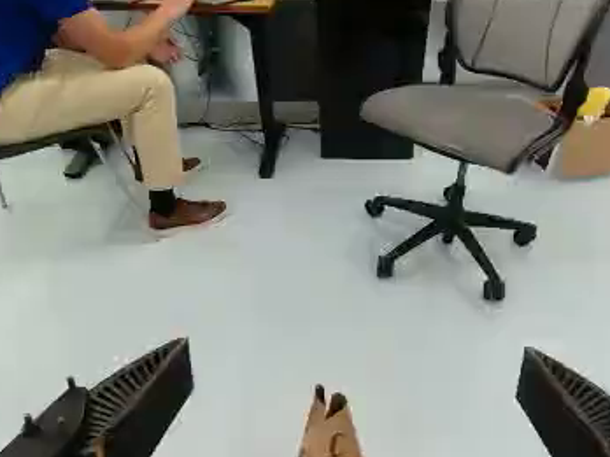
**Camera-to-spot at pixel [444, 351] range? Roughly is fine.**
1.2 m.

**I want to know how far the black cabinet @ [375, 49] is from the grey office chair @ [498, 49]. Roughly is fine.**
0.7 m.

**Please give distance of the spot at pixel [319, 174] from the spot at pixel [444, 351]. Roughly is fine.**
1.1 m.

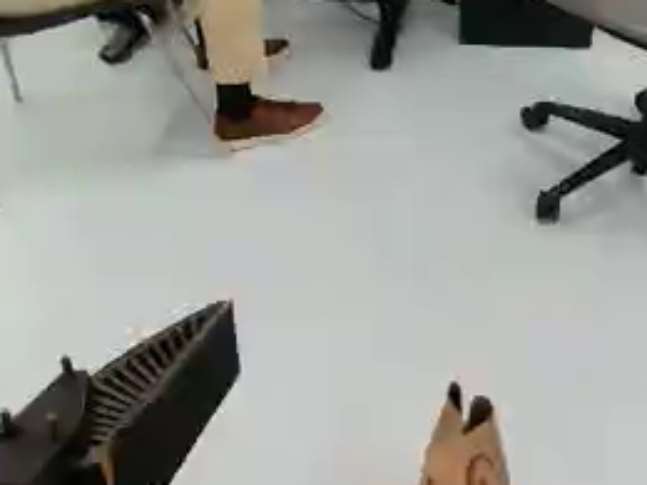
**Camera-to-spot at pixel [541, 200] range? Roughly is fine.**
1.3 m.

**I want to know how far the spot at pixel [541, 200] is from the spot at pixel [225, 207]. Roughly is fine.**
0.8 m.

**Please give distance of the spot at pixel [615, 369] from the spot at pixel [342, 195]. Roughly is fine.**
0.8 m.

